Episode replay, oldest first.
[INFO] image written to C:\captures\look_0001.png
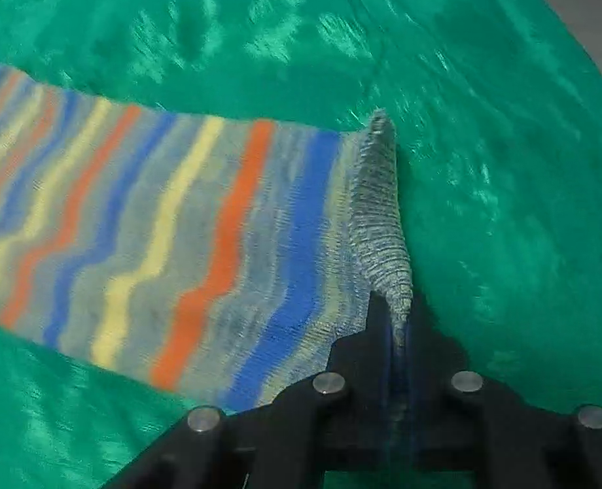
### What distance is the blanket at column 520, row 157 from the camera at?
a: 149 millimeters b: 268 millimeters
a: 149 millimeters

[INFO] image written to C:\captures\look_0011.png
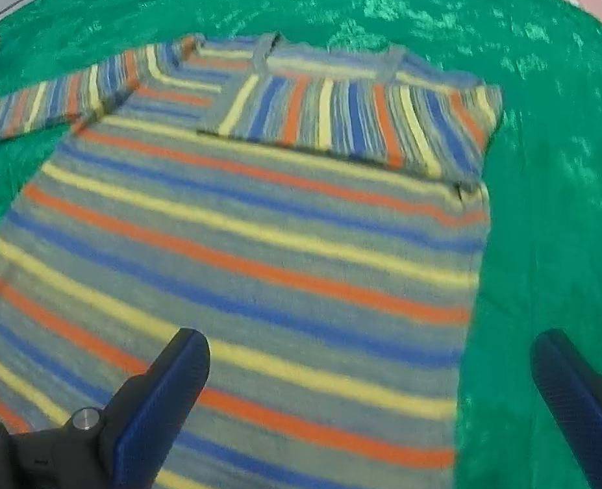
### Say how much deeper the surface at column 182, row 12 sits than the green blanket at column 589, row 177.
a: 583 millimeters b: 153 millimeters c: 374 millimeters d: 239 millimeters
d: 239 millimeters

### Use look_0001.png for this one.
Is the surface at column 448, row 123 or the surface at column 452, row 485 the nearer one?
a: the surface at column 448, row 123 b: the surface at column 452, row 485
b: the surface at column 452, row 485

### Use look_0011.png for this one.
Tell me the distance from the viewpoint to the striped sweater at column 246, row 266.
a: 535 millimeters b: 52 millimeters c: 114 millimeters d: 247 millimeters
d: 247 millimeters

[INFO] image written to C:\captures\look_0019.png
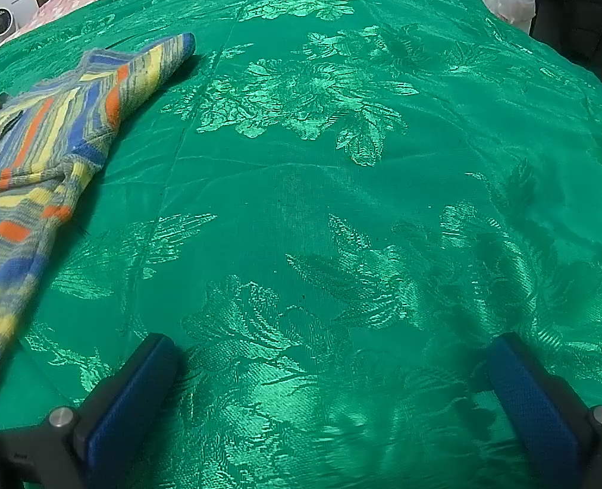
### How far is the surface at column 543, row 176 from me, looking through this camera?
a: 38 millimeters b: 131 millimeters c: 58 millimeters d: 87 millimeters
b: 131 millimeters

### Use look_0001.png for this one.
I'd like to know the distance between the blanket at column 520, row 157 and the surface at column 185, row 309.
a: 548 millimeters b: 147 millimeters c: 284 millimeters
b: 147 millimeters

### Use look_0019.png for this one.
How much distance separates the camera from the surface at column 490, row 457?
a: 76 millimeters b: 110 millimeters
a: 76 millimeters

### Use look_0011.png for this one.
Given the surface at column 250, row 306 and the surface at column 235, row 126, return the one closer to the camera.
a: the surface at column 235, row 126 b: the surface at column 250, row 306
b: the surface at column 250, row 306

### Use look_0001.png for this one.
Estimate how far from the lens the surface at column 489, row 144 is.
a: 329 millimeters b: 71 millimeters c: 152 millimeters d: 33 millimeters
c: 152 millimeters

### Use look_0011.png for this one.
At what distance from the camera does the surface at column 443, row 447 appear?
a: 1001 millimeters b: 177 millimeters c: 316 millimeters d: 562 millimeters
b: 177 millimeters

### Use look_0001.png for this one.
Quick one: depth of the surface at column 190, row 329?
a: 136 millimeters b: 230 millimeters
a: 136 millimeters

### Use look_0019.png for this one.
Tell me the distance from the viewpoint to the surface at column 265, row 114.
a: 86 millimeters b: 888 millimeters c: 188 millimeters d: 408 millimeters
c: 188 millimeters

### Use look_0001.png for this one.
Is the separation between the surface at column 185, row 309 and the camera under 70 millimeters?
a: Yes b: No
b: No

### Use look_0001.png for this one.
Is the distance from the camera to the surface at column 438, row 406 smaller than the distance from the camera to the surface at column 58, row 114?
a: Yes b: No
a: Yes

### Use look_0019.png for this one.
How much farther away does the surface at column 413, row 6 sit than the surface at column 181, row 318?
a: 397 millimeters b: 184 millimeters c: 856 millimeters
b: 184 millimeters

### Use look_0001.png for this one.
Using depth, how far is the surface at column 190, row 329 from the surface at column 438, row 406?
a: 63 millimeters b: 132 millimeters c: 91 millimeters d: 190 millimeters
c: 91 millimeters

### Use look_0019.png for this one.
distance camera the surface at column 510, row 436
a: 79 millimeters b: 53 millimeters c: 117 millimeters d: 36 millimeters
a: 79 millimeters

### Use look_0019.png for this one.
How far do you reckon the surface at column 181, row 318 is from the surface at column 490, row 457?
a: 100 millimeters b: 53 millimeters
a: 100 millimeters

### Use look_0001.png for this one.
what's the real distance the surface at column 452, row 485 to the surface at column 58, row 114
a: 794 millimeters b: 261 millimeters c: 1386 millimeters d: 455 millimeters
b: 261 millimeters

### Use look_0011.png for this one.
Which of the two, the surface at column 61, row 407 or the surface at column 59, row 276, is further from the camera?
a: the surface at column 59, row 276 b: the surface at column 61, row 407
a: the surface at column 59, row 276

